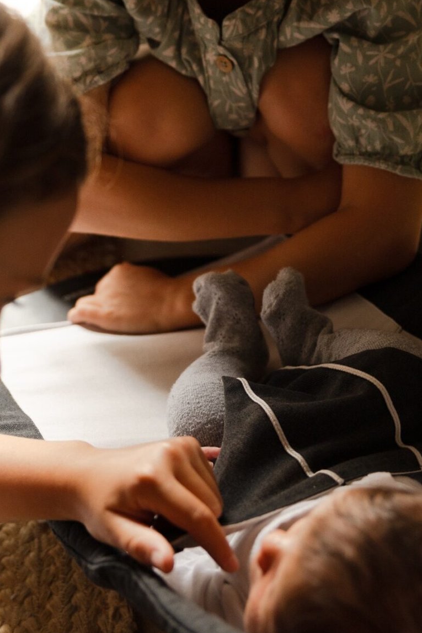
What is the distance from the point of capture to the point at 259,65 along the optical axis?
1175mm

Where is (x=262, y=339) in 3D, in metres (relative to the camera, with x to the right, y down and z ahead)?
(0.05, 0.02, 1.09)

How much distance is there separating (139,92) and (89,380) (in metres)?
0.32

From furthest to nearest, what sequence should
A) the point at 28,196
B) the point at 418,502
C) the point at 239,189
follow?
the point at 239,189 → the point at 418,502 → the point at 28,196

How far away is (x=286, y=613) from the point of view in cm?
73

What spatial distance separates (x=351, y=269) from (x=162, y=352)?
21cm

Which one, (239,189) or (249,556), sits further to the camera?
(239,189)

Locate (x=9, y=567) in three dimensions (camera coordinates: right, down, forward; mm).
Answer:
(-182, 225, 1063)

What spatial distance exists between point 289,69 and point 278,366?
0.31 meters

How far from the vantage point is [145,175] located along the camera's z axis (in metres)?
1.23

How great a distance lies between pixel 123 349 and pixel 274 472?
0.29m

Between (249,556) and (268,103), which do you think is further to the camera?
(268,103)

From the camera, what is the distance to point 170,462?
2.76 ft

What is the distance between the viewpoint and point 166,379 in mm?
1118

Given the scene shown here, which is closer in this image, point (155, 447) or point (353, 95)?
point (155, 447)

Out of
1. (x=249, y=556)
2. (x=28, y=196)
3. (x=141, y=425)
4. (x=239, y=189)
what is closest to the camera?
(x=28, y=196)

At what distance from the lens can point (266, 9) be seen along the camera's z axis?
114 centimetres

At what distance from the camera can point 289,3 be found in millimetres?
1154

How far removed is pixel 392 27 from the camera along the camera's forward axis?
3.65 feet

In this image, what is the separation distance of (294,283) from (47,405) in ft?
0.84

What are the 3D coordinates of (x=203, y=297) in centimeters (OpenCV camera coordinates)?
(-1, -2, 111)

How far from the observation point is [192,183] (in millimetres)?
1245

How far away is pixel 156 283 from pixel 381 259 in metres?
0.23
